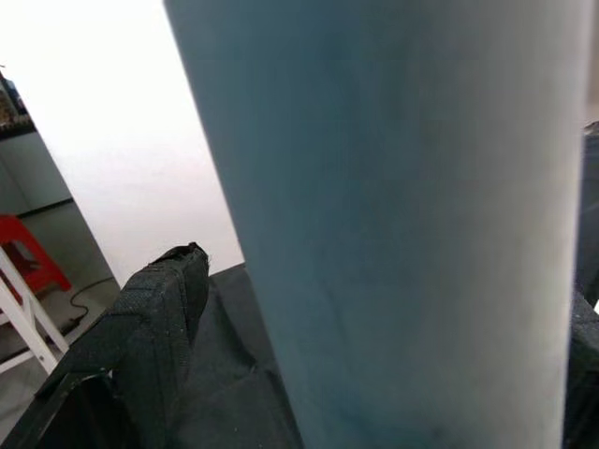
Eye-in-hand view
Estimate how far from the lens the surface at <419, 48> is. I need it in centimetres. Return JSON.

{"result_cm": 4.1}

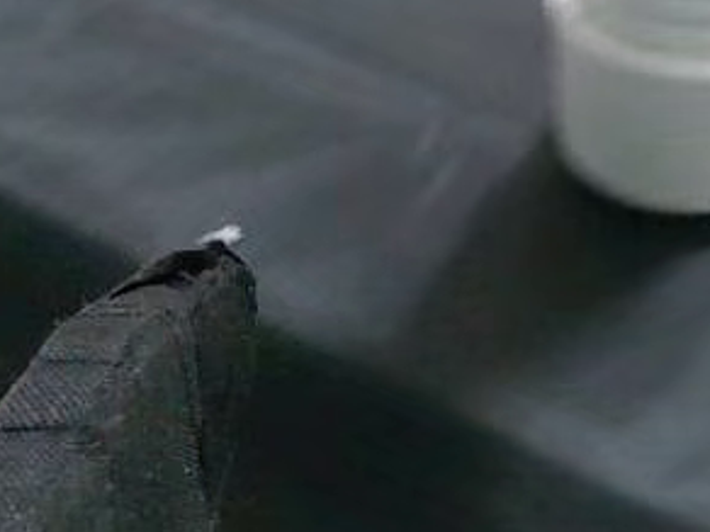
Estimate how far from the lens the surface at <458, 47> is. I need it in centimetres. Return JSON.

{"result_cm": 26.8}

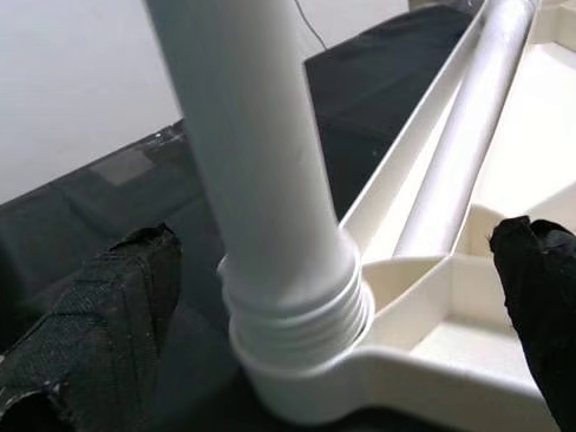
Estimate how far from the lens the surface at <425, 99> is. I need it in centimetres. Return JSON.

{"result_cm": 35.6}

